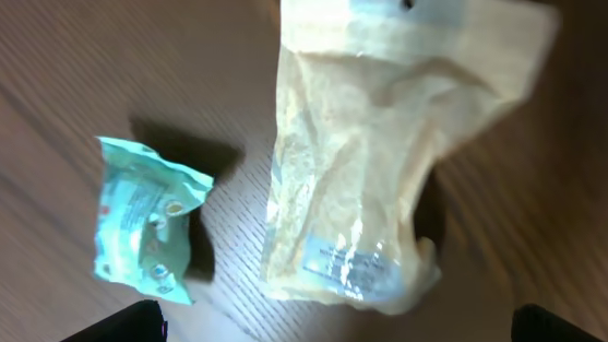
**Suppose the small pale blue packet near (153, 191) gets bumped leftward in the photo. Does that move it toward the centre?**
No

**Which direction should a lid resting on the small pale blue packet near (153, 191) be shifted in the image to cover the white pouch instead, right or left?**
Right

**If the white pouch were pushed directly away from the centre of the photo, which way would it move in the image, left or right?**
Right

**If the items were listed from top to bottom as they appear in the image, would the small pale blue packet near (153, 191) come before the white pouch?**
No

